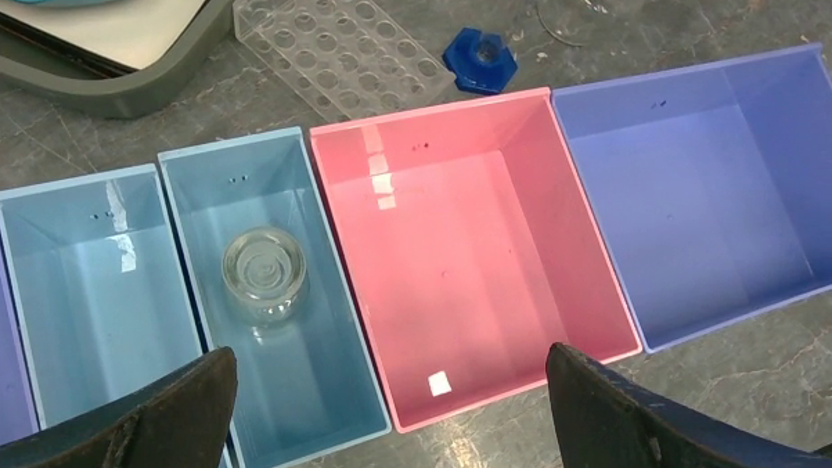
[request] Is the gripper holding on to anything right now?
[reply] No, its dark fingers are open with nothing held between them.
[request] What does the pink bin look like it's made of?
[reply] Plastic, by the look of it.
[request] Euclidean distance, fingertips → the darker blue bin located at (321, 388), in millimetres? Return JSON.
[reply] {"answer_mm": 193}
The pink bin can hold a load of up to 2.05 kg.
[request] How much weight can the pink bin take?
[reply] Up to 2.05 kg.
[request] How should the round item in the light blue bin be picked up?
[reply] Gently, by its sides, in case it's breakable.
